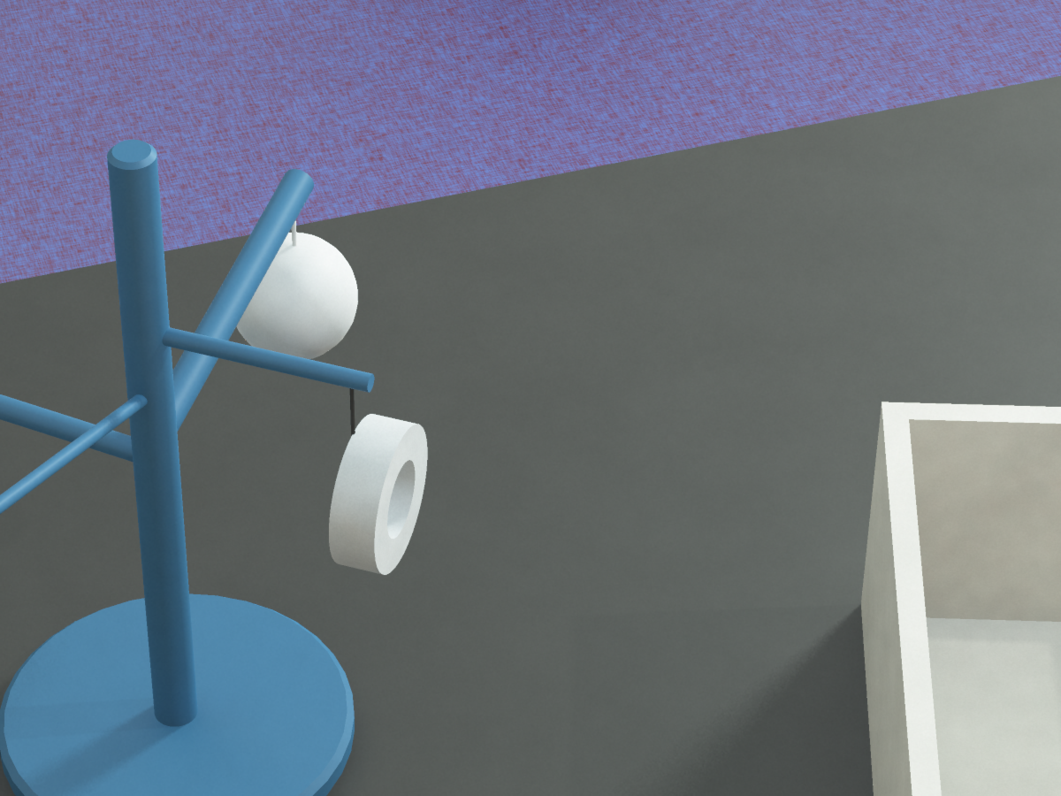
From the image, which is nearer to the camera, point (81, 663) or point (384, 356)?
point (81, 663)

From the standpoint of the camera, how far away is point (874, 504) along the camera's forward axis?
1474 millimetres

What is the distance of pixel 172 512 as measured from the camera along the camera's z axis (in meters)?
1.371

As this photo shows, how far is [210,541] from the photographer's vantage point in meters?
1.559

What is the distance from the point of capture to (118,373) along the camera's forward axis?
5.418 feet

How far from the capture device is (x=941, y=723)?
1.470 meters

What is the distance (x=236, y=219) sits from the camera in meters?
3.218

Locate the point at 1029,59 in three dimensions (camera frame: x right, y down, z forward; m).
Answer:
(0.510, -0.346, 3.441)

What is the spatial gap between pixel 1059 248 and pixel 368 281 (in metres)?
0.357

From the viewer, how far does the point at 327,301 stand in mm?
1461

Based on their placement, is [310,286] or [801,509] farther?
[801,509]

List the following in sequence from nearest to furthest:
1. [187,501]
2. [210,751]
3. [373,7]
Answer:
[210,751] < [187,501] < [373,7]

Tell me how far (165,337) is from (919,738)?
1.087 feet

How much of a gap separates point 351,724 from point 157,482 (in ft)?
0.528

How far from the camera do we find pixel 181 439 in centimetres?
161.4

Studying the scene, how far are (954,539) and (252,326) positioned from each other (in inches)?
12.74

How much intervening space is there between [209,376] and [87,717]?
0.251 m

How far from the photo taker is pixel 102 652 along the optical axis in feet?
4.862

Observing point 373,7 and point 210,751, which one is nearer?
point 210,751

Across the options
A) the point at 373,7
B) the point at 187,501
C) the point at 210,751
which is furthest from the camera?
the point at 373,7

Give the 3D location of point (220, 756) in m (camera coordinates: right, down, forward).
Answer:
(-0.132, 0.153, 1.434)

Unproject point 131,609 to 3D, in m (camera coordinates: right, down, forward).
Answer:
(-0.178, 0.095, 1.503)
